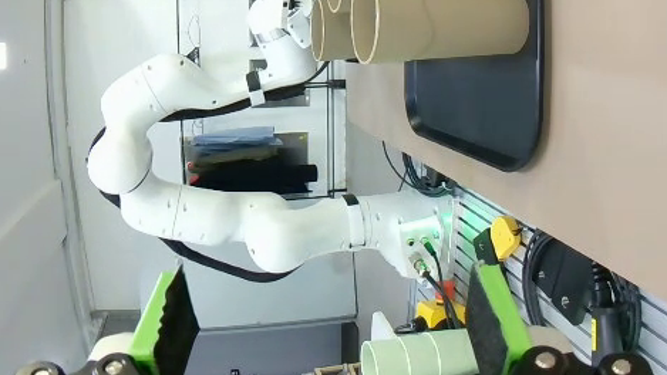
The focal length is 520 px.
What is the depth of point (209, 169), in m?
4.061
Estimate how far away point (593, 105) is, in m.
0.382
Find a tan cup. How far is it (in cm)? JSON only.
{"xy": [408, 16], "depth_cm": 42.4}
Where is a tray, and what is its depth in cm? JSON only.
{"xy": [475, 104], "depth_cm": 57.6}
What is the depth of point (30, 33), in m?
3.334
